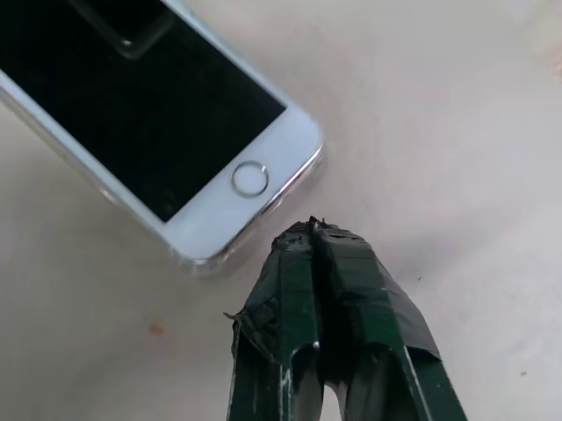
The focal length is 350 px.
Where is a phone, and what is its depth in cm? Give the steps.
Position in the image: (194, 144)
Opposite edges: (81, 170), (207, 28)
Size in pixels = sqrt((207 - 81)^2 + (170 - 28)^2) = 190 px
True size ≈ 5.9 cm
Distance from the camera = focal length * true size / size in pixels = 350 * 5.9 / 190 = 10.9 cm
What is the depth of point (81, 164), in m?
0.096
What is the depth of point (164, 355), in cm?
9.5
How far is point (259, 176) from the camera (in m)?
0.101
